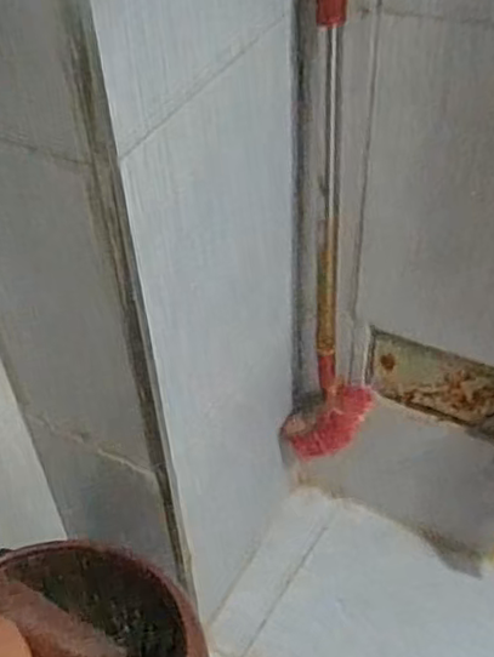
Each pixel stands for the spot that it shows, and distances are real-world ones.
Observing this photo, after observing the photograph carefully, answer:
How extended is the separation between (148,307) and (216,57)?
0.572ft

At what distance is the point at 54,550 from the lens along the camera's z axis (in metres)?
0.69

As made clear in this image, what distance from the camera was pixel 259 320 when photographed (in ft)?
2.52

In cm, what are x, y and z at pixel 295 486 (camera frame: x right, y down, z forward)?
(6.4, 21.6, 104.6)

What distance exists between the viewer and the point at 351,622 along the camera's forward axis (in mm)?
883

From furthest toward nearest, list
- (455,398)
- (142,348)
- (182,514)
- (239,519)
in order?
(239,519) > (455,398) > (182,514) > (142,348)

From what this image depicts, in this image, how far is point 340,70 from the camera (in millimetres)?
641

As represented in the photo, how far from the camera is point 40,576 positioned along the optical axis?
2.223 feet

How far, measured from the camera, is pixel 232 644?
86.8 centimetres

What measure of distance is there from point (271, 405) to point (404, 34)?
405mm

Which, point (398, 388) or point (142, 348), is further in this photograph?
point (398, 388)

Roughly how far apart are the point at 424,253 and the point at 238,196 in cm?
18.9

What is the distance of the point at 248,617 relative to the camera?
0.89 m

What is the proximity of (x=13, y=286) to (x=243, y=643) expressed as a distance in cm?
50.2

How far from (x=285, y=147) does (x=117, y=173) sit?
25.0 cm

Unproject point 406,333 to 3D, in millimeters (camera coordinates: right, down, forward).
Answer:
(155, 9, 797)

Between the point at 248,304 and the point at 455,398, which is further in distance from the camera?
the point at 455,398

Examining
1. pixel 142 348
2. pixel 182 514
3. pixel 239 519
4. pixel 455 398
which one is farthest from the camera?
pixel 239 519

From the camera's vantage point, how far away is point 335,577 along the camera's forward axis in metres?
0.92

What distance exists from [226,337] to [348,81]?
9.20 inches

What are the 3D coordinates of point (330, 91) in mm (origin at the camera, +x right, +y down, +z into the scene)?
(63, -182, 646)

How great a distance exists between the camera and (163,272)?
56.6cm
